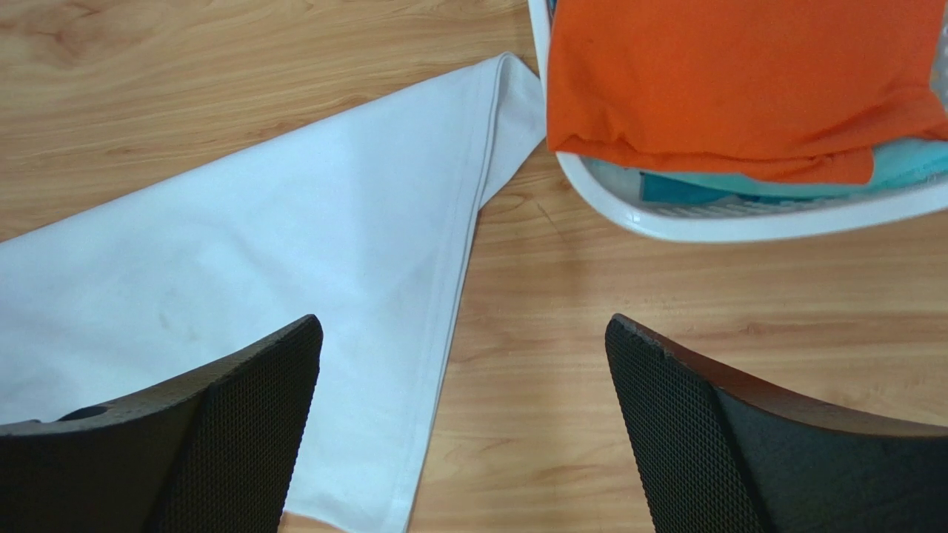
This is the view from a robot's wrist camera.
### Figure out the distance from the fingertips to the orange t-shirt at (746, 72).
20.7 centimetres, roughly.

